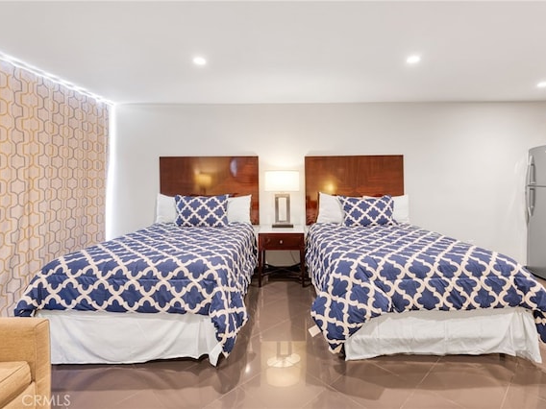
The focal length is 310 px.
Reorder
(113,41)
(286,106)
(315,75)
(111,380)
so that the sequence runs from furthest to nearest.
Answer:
1. (286,106)
2. (315,75)
3. (113,41)
4. (111,380)

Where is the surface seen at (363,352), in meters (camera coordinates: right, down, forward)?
(0.60, 0.98, 2.01)

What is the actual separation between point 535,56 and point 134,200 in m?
4.57

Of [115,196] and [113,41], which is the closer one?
[113,41]

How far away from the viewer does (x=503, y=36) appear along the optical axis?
2.22 metres

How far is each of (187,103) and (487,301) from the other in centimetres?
379

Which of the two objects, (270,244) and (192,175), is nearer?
(270,244)

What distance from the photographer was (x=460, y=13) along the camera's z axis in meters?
1.93

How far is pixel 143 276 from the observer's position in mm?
1972

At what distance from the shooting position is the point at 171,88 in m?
3.43

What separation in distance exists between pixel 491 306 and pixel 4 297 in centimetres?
375

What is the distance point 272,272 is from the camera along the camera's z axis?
383 centimetres

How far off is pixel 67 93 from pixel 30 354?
2.97m

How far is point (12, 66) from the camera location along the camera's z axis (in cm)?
274

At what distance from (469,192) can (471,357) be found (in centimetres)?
266

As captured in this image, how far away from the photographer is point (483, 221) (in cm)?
399

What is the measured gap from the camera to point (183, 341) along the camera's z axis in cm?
200

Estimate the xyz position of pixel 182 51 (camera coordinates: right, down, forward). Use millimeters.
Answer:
(-735, -1245, 2512)

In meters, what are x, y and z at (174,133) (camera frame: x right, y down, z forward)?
(-1.30, -0.93, 4.10)

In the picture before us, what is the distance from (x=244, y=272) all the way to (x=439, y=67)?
2.64m

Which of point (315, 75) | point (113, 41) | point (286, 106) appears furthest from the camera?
point (286, 106)

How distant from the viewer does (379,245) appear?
7.95ft
